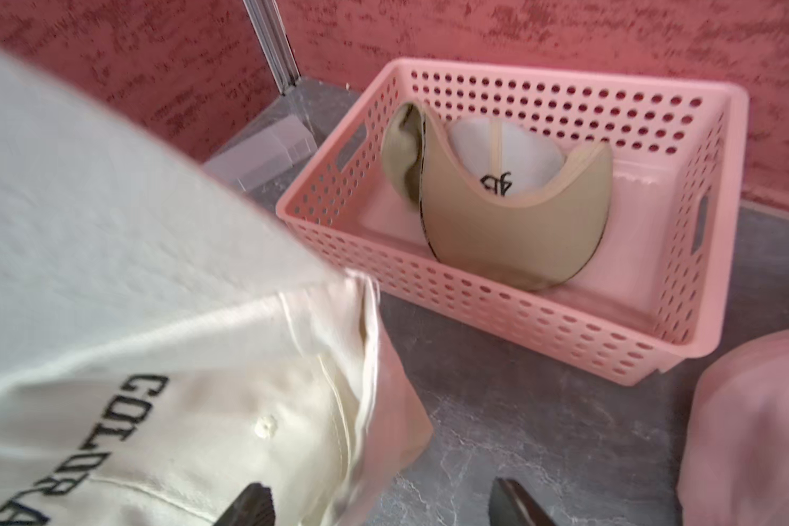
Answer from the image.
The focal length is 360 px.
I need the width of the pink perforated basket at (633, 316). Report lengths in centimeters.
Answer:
34.6cm
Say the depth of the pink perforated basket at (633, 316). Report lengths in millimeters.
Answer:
301mm
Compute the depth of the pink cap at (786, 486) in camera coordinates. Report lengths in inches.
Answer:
7.0in
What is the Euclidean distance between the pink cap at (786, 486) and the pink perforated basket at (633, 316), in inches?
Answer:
5.6in
